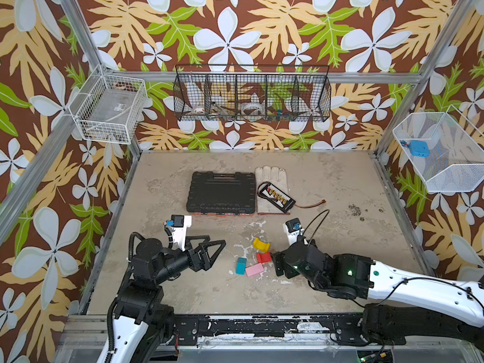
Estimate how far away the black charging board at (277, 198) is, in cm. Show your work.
Endpoints: (262, 187), (292, 208)
Real size ≈ 14.7 cm
Apparent size = √((292 - 262)² + (208 - 187)²) = 37 px
Focal length ≈ 250 px
Depth = focal length × real size / apparent size = 250 × 14.7 / 37 = 99.3 cm
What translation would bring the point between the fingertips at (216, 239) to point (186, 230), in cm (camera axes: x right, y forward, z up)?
-7.1, -6.5, 4.0
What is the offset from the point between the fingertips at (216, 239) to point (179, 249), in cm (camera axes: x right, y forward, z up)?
-9.0, -6.3, -1.0
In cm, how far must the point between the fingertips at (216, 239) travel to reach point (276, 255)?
17.4
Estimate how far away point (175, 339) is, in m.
0.73
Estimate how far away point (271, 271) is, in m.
0.87
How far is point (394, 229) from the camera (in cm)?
97.6
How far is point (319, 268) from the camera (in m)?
0.53
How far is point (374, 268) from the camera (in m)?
0.51
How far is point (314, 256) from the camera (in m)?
0.53
